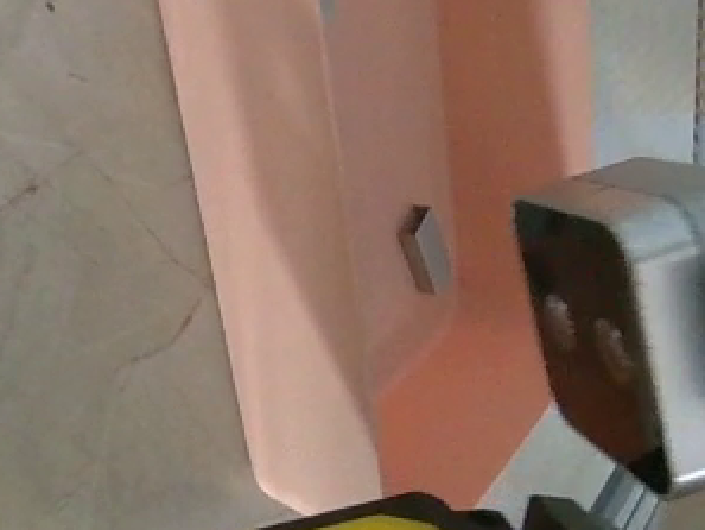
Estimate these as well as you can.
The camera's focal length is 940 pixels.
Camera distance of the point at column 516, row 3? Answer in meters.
0.274
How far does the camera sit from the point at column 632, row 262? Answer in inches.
4.8
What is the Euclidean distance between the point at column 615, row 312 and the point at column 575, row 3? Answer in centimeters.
16.3
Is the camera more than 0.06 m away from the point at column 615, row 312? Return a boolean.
True
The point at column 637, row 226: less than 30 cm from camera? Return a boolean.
True
